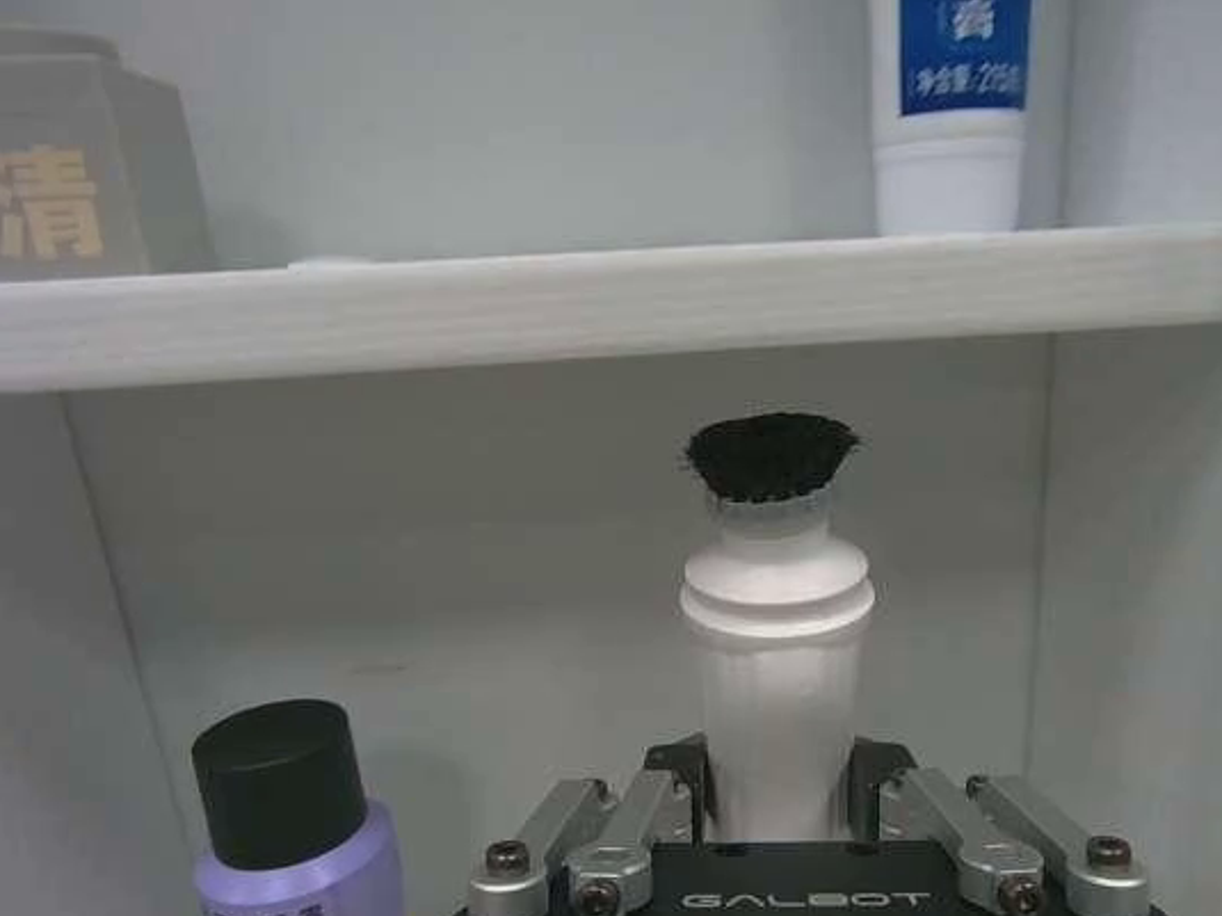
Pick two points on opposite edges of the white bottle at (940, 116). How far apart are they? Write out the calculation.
Real span ≈ 3.2 cm
Edges: (873, 116), (1024, 116)
Span in pixels = 1024 - 873 = 151 px
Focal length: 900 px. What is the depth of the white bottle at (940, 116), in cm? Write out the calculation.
Distance from the camera = focal length · real span / span in pixels = 900 · 3.2 / 151 = 19.1 cm
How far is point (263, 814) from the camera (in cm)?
20.2
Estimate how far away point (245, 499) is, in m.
0.244
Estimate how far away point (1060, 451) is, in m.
0.254
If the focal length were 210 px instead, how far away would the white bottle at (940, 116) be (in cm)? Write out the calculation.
Distance from the camera = focal length · real span / span in pixels = 210 · 3.2 / 151 = 4.5 cm
